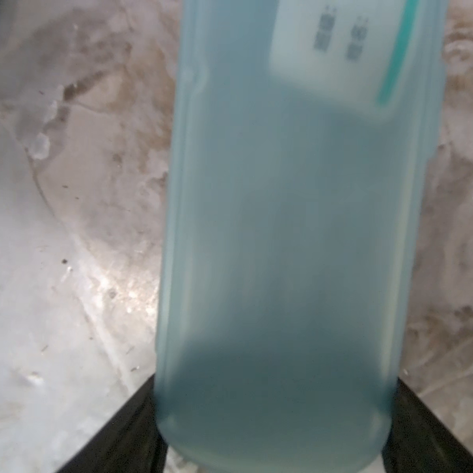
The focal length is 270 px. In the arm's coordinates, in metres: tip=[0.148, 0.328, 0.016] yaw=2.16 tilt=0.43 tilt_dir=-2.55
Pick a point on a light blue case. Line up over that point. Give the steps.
Light blue case: at (308, 64)
Going straight down, the gripper lands at: (276, 380)
Error right in the image ≈ 0.010 m
Error up in the image ≈ 0.101 m
Image right, in the arm's axes = (cos(yaw), sin(yaw)) = (cos(2.16), sin(2.16)) = (-0.556, 0.831)
Image up, in the arm's axes = (-sin(yaw), cos(yaw)) = (-0.831, -0.556)
Move = error right × image right + error up × image up = 0.010 × (-0.556, 0.831) + 0.101 × (-0.831, -0.556) = (-0.089, -0.048) m
New position = tip + move = (0.148, 0.328) + (-0.089, -0.048) = (0.059, 0.280) m
Length of the move = √((-0.089)² + (-0.048)²) = 0.101 m
Lined up before the move (within 0.02 m)? 0.101 ≥ 0.02, so no
